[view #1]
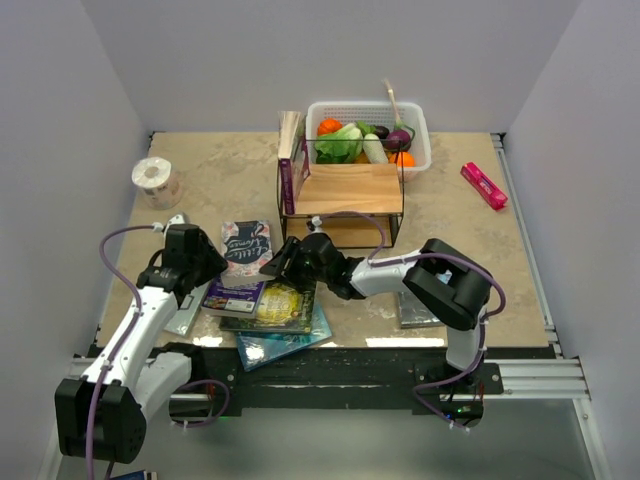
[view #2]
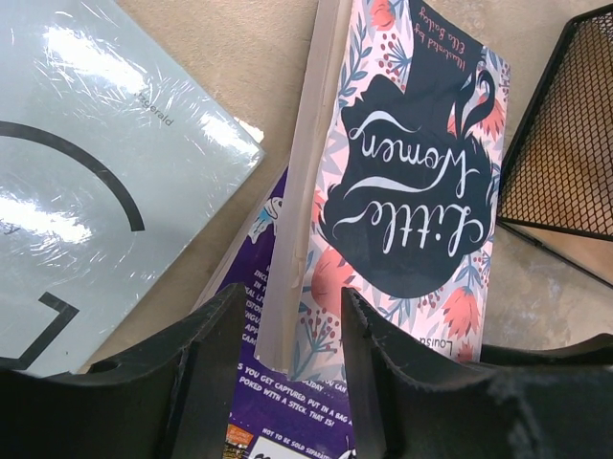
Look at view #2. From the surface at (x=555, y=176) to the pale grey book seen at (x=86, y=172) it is 0.27m.
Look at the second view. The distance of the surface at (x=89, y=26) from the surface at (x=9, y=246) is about 0.10m.
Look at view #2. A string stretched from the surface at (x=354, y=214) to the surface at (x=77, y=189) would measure 0.12m.
